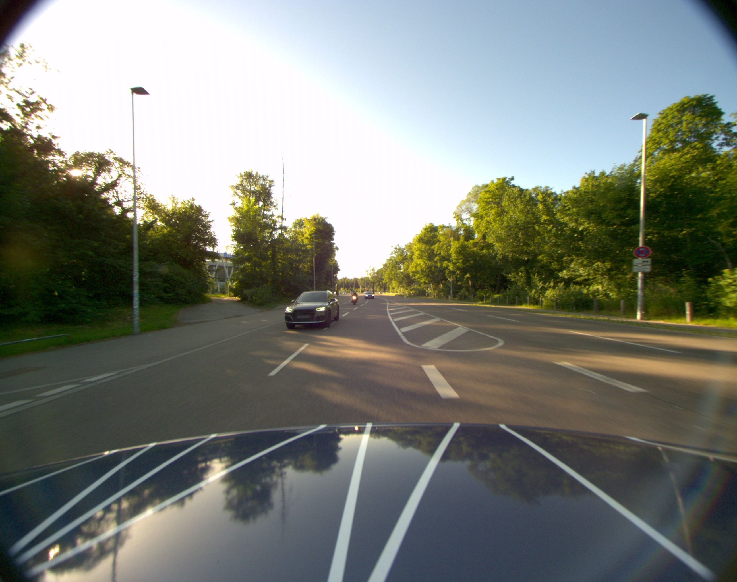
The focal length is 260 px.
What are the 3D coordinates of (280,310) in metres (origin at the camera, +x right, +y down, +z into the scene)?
(-8.69, 1.58, 25.12)

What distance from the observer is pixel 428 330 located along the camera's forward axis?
421 inches

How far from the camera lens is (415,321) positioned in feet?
43.9

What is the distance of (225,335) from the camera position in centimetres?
1088

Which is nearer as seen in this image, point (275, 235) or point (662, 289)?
point (662, 289)

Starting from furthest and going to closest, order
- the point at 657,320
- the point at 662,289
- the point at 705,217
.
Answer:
the point at 705,217, the point at 662,289, the point at 657,320

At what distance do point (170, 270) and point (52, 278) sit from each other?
914cm

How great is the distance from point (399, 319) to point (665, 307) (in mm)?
13377

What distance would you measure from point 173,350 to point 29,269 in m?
7.91

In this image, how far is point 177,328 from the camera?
534 inches

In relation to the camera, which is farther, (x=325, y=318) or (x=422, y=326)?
(x=422, y=326)

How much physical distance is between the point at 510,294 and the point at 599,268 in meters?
8.73

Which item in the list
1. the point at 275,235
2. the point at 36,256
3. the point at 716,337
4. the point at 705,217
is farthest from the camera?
the point at 275,235

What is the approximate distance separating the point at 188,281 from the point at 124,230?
808 centimetres

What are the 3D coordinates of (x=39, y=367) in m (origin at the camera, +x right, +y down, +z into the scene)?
(-8.29, 1.86, 6.50)

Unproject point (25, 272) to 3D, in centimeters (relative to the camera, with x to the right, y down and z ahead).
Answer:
(-1355, -86, 1019)

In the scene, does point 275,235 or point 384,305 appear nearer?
point 384,305

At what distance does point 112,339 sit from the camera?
33.1ft

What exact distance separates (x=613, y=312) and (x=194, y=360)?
21313 mm

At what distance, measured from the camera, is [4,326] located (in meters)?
11.1

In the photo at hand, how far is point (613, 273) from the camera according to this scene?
2089cm

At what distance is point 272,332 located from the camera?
36.3ft

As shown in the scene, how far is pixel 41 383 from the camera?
5330mm
